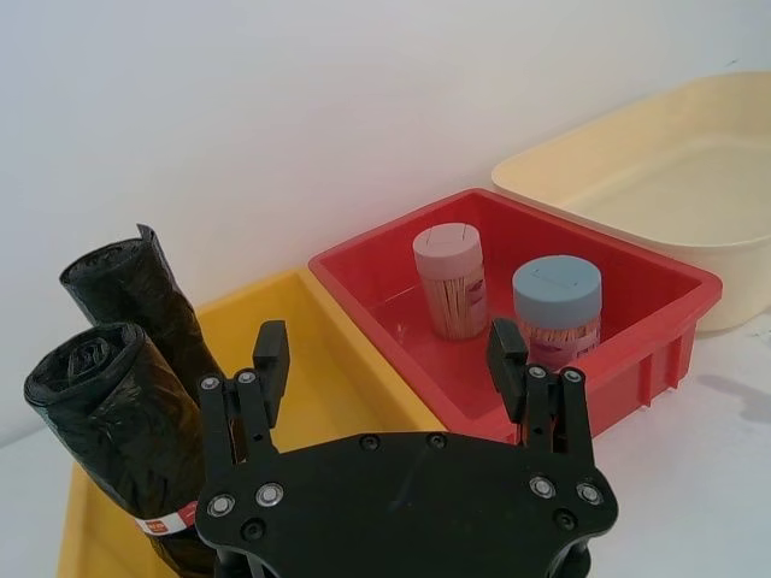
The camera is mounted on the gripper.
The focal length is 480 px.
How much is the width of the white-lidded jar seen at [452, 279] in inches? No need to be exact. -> 2
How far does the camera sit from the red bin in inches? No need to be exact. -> 9
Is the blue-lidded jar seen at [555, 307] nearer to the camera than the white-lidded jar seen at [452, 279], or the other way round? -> blue-lidded jar
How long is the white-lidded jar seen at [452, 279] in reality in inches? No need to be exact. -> 4
